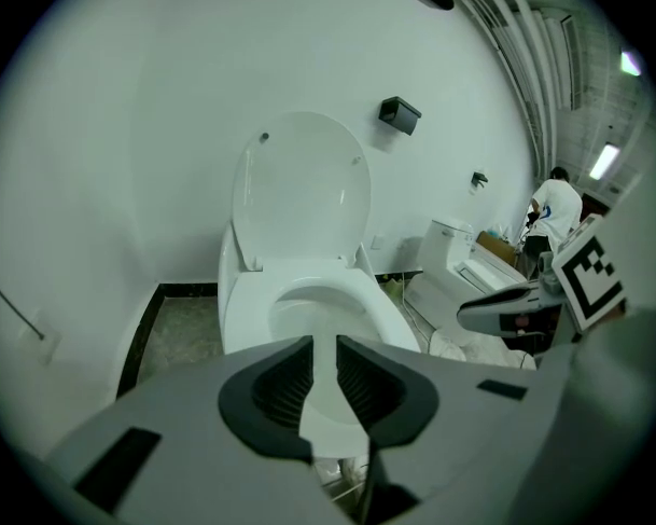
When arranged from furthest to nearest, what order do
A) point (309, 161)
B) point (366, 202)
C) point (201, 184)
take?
point (201, 184)
point (366, 202)
point (309, 161)

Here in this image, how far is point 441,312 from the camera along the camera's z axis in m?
0.904

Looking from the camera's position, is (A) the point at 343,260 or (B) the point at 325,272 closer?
(B) the point at 325,272

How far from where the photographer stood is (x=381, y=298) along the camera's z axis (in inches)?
15.70

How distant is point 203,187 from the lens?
0.517 m

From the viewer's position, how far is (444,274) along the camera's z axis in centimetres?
84.3

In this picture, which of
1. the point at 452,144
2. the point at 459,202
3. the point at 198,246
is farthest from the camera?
the point at 459,202

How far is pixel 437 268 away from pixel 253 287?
3.272 ft

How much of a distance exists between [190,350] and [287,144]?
811 mm

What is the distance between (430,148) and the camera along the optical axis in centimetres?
77.1

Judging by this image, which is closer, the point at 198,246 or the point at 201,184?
the point at 201,184

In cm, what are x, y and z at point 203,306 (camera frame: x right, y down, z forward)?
(-63.4, 23.0, 69.4)

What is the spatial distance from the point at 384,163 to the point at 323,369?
935 mm

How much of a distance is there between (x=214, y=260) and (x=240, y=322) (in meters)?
0.607

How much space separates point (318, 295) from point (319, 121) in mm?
467

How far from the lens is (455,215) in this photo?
1216 mm

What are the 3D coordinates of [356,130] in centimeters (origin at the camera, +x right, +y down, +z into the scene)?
(12.8, -59.5, 60.4)

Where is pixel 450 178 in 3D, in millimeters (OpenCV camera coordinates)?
(926, -626, 961)

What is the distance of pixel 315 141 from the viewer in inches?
13.73

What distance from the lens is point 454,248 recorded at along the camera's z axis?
0.827 metres

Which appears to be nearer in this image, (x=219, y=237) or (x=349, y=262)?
(x=349, y=262)

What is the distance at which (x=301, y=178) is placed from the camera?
14.68 inches

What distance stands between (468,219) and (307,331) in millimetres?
1878
